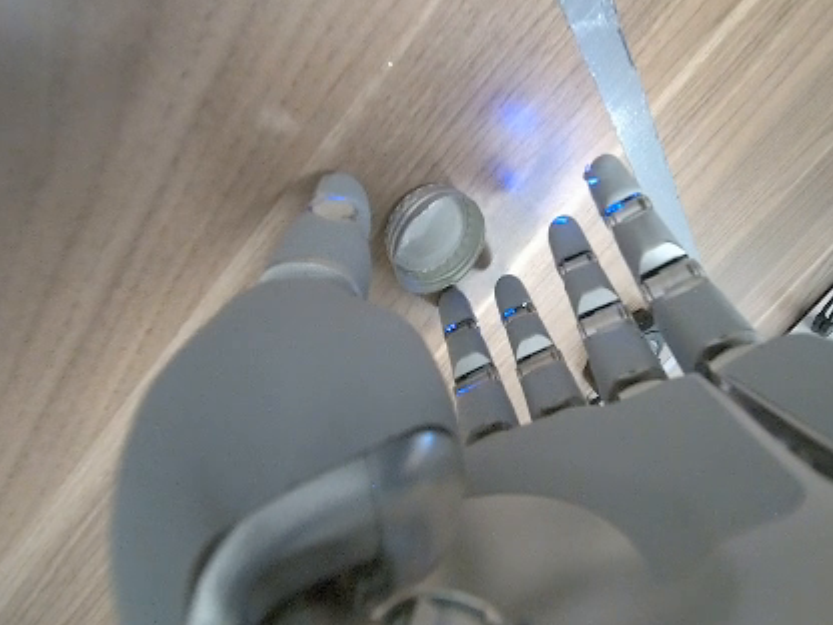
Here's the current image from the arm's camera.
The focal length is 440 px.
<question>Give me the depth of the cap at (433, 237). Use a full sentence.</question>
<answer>The distance between the lens and the cap at (433, 237) is 179 mm.</answer>
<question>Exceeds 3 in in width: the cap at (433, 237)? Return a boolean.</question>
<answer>False</answer>
